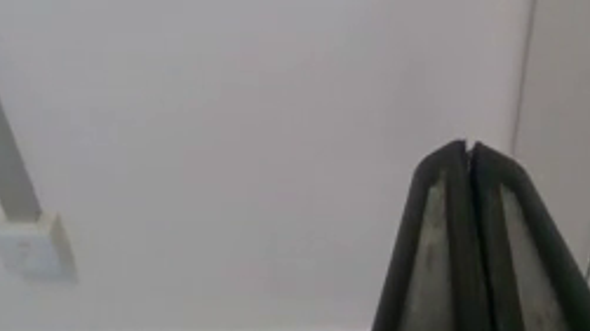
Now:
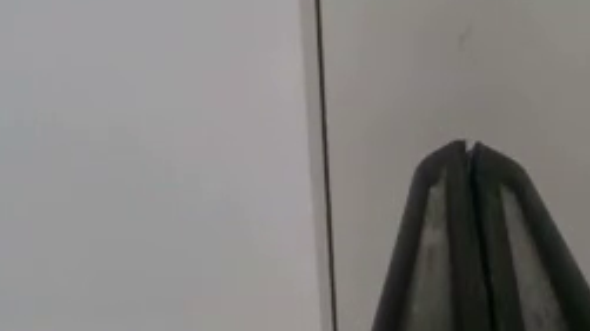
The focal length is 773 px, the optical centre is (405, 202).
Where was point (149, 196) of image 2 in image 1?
[335, 180]
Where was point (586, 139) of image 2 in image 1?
out of view
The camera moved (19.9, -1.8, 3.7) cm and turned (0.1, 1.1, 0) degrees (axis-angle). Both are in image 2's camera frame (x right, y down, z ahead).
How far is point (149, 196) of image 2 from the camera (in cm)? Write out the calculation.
In image 1: (335, 180)
Lens distortion: small
With the camera's turn undone = (335, 180) rotated by (-0.1, -1.1, 0) degrees = (320, 181)
Parallax in x = 320 − 149 = 171 px
Pixels from centre = 320 − 405 = -85 px
Depth = (focal length × move right − pixels from centre × move ahead) ÷ parallax = (773 × 19.9 − (-85) × 3.7) ÷ 171 = (15382.7 − (-314.5)) ÷ 171 = 15697.2 ÷ 171 = 91.8 cm
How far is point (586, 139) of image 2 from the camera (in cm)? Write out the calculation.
In image 1: out of view, so can't triangulate
Depth by eye ≈ 52.6 cm
